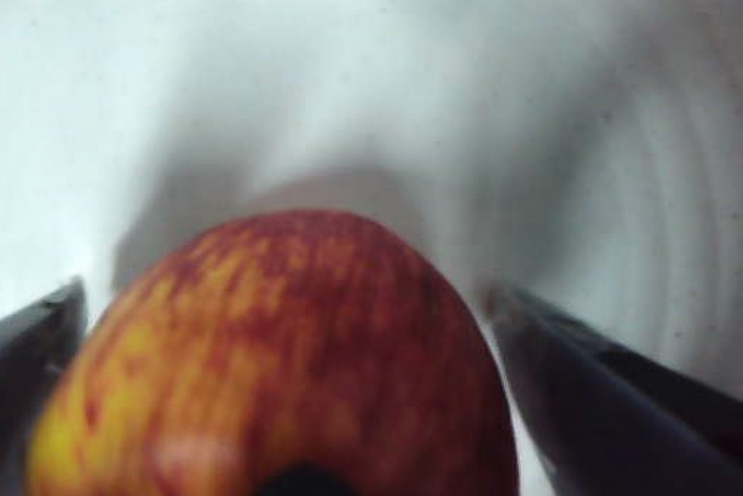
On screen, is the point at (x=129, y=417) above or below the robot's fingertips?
below
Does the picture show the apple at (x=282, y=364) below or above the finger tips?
below
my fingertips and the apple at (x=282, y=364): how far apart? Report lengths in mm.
56mm
